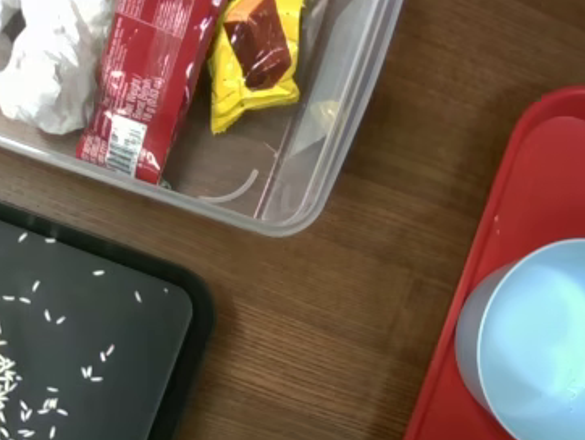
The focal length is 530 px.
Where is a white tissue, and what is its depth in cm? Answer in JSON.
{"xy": [42, 86], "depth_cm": 23.3}
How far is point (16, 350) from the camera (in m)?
0.29
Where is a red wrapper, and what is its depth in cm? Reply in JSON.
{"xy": [164, 28], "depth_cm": 25.0}
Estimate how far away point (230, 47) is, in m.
0.27
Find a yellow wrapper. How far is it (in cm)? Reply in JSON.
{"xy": [254, 57], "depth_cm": 26.5}
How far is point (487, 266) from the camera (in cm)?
32.1
